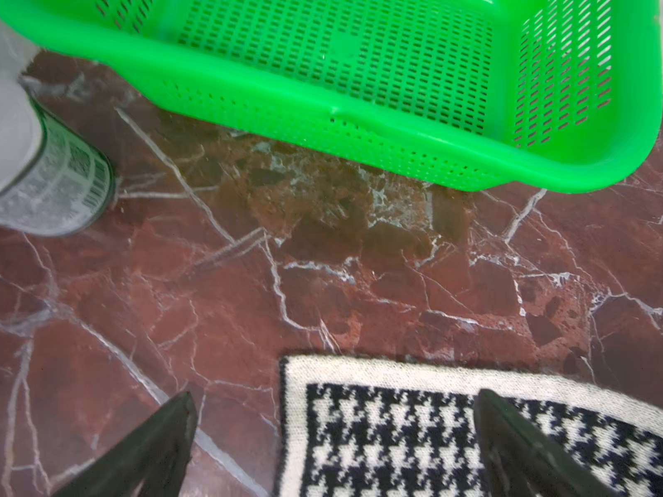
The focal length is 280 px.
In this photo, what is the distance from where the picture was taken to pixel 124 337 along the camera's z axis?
19.3 cm

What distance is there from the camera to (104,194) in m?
0.203

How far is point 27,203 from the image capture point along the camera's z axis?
16.0cm

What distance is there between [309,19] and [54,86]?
0.705 ft

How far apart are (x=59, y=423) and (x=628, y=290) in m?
0.445

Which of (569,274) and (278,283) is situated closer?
(278,283)

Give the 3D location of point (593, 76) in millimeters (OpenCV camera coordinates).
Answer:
(173, -107, 182)

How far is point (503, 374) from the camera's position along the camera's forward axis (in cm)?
21.1

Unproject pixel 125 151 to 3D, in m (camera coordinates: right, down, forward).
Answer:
(-0.160, -0.071, 0.218)

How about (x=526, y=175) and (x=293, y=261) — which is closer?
(x=526, y=175)

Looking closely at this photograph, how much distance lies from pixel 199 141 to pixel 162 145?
2.8 cm

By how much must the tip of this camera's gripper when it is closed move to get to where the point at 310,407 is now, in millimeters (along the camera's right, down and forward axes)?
(-15, 53, 97)

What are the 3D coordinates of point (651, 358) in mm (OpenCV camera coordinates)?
(269, 87, 232)

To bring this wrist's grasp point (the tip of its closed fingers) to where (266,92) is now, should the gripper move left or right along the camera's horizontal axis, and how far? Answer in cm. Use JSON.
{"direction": "left", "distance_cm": 3.2}

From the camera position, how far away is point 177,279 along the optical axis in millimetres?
204

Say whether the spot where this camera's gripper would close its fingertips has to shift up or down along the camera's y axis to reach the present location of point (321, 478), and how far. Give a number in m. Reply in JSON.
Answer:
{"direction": "down", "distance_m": 0.094}

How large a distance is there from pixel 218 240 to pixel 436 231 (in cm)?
17.5

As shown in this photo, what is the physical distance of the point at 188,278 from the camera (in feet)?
0.672

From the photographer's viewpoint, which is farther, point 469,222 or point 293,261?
point 469,222

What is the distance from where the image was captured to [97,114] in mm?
221

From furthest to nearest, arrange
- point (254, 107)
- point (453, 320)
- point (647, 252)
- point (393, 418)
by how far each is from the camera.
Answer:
point (647, 252) → point (453, 320) → point (393, 418) → point (254, 107)

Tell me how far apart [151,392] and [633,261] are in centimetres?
40.4

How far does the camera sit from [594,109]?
0.176 meters

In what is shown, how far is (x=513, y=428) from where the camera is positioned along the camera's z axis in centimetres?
7.4

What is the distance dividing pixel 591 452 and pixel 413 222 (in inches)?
8.20

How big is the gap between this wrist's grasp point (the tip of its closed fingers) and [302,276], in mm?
124

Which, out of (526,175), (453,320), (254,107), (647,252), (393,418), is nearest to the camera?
(526,175)
